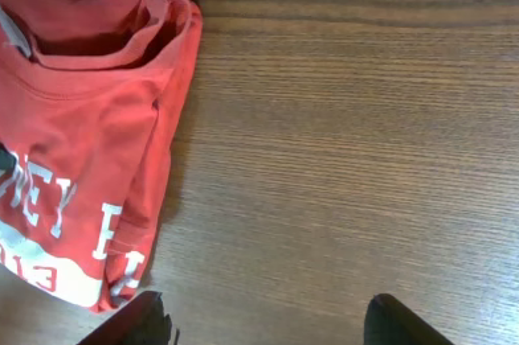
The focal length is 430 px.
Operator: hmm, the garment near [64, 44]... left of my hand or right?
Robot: left
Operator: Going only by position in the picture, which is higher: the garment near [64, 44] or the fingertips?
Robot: the garment near [64, 44]
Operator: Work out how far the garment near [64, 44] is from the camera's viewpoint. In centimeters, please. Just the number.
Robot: 24.8
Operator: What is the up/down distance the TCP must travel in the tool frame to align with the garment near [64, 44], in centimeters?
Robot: up 2.8
